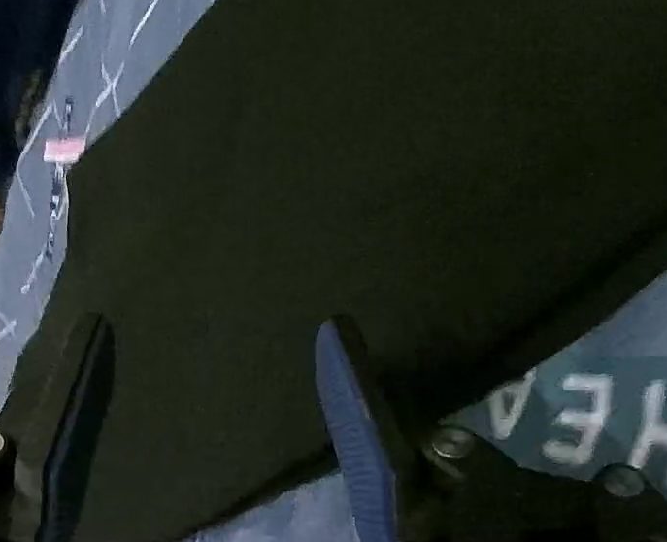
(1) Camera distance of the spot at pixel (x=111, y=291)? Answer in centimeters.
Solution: 30.2 centimeters
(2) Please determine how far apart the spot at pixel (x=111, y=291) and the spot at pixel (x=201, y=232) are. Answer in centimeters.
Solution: 9.8 centimeters
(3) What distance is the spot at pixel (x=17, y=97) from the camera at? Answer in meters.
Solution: 0.509 meters
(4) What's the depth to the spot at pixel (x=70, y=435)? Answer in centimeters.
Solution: 8.4 centimeters
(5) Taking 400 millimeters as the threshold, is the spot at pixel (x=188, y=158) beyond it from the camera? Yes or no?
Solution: no
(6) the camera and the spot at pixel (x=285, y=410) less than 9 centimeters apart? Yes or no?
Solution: no
